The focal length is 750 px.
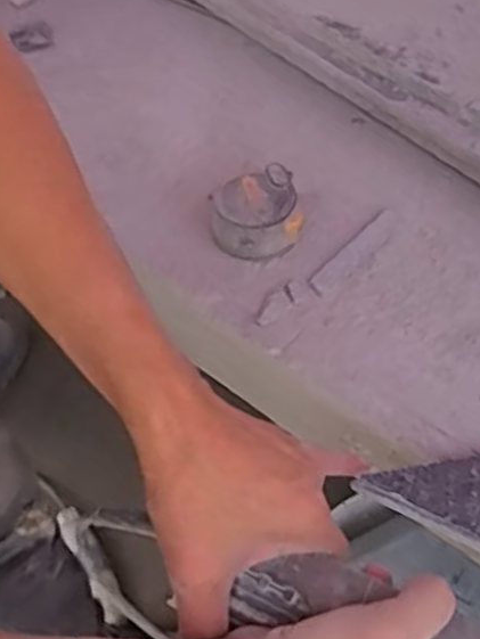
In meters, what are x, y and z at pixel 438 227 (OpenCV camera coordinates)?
(0.169, -0.079, 0.617)

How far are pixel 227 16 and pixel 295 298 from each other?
35.5cm

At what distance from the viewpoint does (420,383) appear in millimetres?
537

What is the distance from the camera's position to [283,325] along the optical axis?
578 millimetres

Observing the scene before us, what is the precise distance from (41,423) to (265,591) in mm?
1217

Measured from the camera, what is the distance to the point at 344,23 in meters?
0.671

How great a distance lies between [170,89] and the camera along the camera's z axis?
0.765m

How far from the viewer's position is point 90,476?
152.5cm

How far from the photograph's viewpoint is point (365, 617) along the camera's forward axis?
362 mm

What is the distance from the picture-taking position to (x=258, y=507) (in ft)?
1.294

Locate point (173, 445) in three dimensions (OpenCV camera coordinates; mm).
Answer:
(-30, 61, 388)

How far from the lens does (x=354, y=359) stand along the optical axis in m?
0.558

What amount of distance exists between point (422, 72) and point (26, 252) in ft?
1.255

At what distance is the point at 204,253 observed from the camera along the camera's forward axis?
0.631m

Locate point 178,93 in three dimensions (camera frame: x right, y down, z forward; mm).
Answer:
(-60, -229, 756)

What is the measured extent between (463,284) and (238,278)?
181mm

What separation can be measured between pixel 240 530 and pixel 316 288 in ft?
0.809
